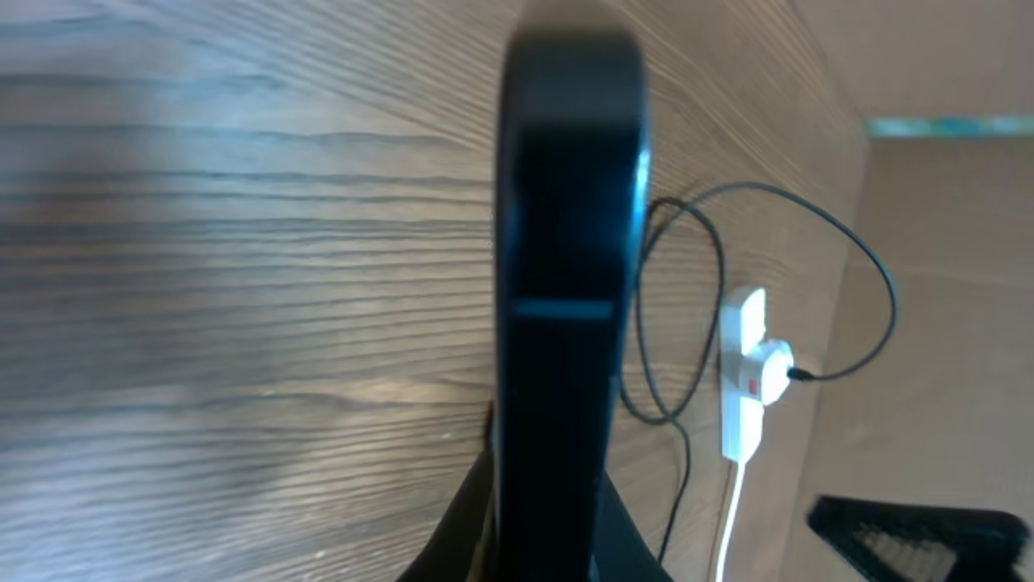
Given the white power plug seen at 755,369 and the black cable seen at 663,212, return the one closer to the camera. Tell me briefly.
Going with the black cable.

